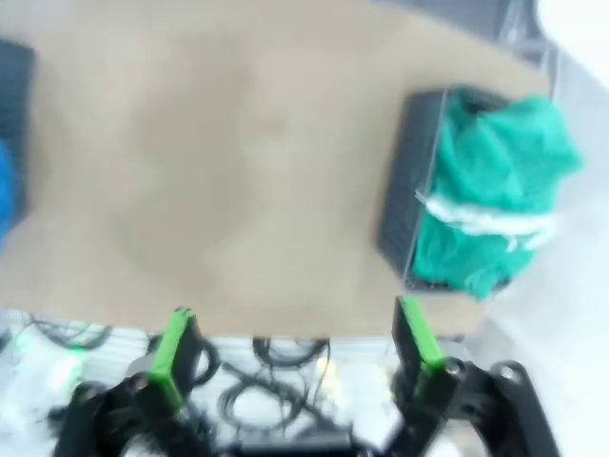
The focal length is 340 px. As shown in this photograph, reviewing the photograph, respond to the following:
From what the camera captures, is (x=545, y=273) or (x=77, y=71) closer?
(x=77, y=71)

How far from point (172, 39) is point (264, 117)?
0.18m

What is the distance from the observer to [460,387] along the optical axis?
82mm

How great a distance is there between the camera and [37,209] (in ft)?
1.45

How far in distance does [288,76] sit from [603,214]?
1.52 m

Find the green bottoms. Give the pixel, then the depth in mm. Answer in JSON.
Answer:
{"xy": [490, 204], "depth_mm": 385}

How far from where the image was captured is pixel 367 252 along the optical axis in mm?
582

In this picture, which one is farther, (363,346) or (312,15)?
(363,346)

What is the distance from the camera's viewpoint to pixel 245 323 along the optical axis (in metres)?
0.59

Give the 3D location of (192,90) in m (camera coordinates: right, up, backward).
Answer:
(-0.156, 0.202, -0.433)

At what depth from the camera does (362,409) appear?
2.535ft

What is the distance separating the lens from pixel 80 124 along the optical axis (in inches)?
16.29

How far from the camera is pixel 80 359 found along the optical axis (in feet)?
2.29

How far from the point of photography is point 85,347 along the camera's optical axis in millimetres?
689

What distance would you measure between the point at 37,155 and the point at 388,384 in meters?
0.92

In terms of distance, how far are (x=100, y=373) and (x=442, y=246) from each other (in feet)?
2.75

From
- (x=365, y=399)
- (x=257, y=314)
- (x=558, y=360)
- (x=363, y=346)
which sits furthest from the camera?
(x=558, y=360)

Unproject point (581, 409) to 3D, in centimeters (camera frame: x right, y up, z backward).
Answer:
(133.2, -83.1, -112.5)
